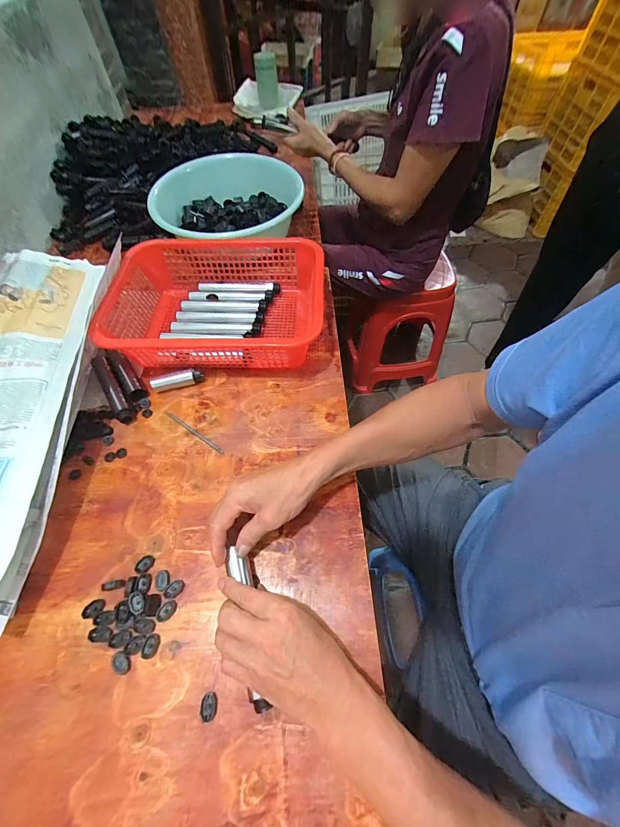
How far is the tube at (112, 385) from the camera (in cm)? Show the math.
Edge pixels: (94, 356), (129, 423)
Real size parallel to the image plane ~ 12.1 cm
Size in pixels = sqrt((129 - 94)**2 + (423 - 356)**2) = 76 px
Focal length ~ 330 px
Distance from the camera = focal length * real size / size in pixels = 330 * 12.1 / 76 = 52.5 cm
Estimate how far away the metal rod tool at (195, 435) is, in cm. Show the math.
Edge pixels: (167, 413), (223, 453)
Real size parallel to the image plane ~ 10.1 cm
Size in pixels = sqrt((223 - 167)**2 + (453 - 413)**2) = 69 px
Distance from the camera = focal length * real size / size in pixels = 330 * 10.1 / 69 = 48.3 cm
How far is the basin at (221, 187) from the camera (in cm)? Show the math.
Edge pixels: (147, 195), (304, 195)
Real size parallel to the image plane ~ 32.1 cm
Size in pixels = 304 - 147 = 157 px
Distance from the camera = focal length * real size / size in pixels = 330 * 32.1 / 157 = 67.5 cm
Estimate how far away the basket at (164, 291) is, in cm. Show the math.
Edge pixels: (99, 304), (324, 303)
Real size parallel to the image plane ~ 38.3 cm
Size in pixels = sqrt((324 - 99)**2 + (304 - 303)**2) = 225 px
Distance from the camera = focal length * real size / size in pixels = 330 * 38.3 / 225 = 56.2 cm
